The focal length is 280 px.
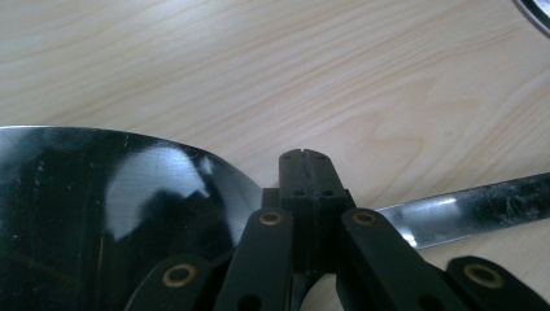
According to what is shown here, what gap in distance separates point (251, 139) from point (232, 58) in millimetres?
45

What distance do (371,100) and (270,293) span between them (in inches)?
4.44

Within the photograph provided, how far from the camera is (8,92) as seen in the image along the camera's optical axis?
0.395 feet

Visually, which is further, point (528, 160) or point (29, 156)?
point (528, 160)

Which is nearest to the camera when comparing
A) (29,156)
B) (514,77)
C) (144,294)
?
(144,294)

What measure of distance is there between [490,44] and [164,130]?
0.184 m

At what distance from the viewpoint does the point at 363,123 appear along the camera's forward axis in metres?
0.132

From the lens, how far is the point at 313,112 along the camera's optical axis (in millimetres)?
132

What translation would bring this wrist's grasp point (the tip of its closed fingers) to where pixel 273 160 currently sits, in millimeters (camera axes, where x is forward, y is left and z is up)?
(7, 10, 6)

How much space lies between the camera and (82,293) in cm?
8.6

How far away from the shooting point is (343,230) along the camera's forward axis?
7.1cm

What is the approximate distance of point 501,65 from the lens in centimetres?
15.6

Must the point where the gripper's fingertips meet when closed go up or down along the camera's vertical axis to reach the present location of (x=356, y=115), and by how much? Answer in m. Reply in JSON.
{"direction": "up", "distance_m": 0.026}

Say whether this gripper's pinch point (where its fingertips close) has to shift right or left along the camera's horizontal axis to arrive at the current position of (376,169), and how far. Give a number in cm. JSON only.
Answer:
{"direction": "right", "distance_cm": 3.5}

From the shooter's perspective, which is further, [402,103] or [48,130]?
[402,103]

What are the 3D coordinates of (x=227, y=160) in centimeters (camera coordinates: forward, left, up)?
(10.2, 1.7, -0.2)

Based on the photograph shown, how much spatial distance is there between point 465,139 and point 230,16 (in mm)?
134

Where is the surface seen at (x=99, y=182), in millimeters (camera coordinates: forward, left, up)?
(98, 61, -9)

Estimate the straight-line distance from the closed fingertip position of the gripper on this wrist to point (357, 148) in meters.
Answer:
0.032

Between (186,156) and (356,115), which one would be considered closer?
(186,156)

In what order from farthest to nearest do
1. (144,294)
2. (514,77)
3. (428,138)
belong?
(514,77) → (428,138) → (144,294)

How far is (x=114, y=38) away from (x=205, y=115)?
6.3 centimetres

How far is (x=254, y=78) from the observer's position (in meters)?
0.136

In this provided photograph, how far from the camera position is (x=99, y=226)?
0.308ft

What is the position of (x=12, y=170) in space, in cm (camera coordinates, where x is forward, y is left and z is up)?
(9.6, 9.0, -0.5)

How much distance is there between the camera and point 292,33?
0.149 m

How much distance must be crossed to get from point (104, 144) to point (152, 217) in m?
0.032
